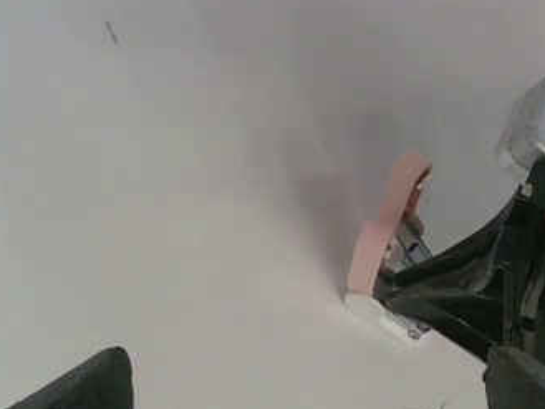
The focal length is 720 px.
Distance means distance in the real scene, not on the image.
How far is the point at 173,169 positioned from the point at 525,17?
343mm

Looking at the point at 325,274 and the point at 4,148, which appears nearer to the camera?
the point at 4,148

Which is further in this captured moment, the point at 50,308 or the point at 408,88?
the point at 408,88

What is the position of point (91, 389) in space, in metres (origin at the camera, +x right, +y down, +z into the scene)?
(-0.030, 0.032, 0.121)

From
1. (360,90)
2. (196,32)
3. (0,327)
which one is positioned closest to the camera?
(0,327)

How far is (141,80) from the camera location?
1.370 ft

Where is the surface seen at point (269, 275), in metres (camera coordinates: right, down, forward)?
(-0.001, 0.042, 0.416)

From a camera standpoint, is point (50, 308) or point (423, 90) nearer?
point (50, 308)

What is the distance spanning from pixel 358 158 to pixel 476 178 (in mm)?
100

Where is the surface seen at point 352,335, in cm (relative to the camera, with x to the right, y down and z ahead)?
(4.9, 8.0, 42.9)

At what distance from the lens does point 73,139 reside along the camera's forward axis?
1.277 ft

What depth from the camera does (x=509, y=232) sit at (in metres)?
0.32

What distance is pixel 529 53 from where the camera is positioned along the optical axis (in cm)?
57.5

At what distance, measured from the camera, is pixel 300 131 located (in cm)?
45.5

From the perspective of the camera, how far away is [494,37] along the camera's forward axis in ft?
1.84

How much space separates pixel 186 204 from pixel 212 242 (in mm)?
26

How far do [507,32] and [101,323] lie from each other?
1.294 ft

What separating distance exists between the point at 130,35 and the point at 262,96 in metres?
0.09

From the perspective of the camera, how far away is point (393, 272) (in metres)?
0.42

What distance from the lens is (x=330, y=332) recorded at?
0.42 metres

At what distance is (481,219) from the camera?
0.50 m

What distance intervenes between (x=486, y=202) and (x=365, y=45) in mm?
140

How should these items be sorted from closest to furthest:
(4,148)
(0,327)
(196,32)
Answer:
(0,327) → (4,148) → (196,32)
